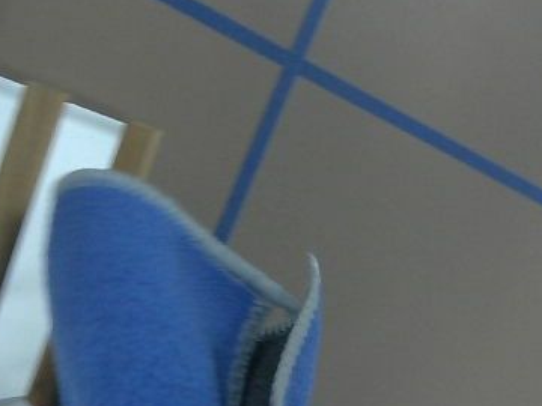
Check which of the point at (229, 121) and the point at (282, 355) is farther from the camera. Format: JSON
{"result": "point at (229, 121)"}
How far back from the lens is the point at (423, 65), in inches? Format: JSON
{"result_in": 17.5}
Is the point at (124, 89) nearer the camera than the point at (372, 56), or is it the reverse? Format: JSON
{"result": "point at (124, 89)"}
